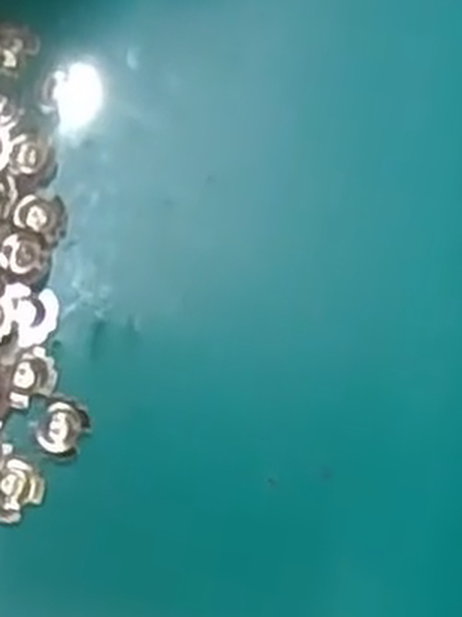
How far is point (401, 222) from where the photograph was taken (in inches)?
12.33

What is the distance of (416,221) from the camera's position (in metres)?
0.312

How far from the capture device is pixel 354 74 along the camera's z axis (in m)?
0.298

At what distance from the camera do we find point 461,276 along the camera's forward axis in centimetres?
31.5

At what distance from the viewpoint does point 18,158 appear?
210 mm

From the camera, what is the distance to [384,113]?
0.993ft

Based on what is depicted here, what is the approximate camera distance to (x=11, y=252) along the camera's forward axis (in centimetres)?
20.5

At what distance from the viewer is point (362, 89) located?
11.80 inches
